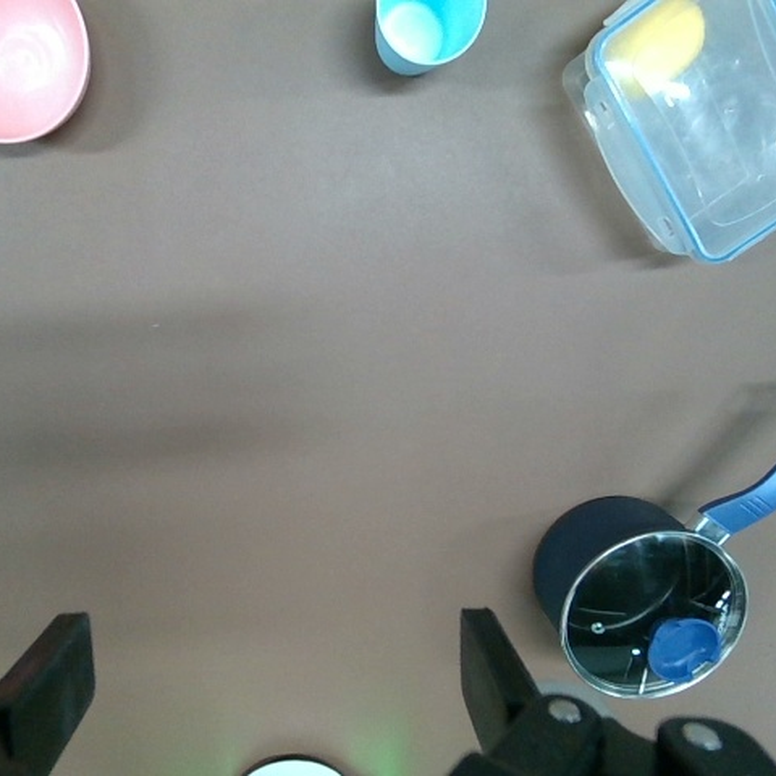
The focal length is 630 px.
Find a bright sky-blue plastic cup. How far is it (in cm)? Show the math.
Location: (419, 33)
Endpoints: (375, 37), (476, 37)
Apparent size = 476 - 375 = 101 px
Real size ~ 7.5 cm
Depth = focal length * real size / apparent size = 630 * 7.5 / 101 = 46.8 cm
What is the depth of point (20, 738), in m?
0.114
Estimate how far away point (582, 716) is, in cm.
10.1
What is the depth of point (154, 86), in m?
0.511
